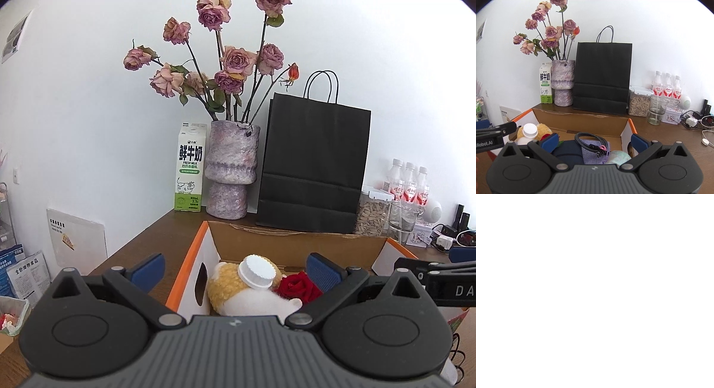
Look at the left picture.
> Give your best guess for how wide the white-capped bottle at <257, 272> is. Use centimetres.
About 4 centimeters across.
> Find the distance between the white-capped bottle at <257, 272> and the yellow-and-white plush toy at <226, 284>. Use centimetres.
Straight line: 3 centimeters.
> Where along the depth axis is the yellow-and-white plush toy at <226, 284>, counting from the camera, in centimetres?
Estimated at 22 centimeters.
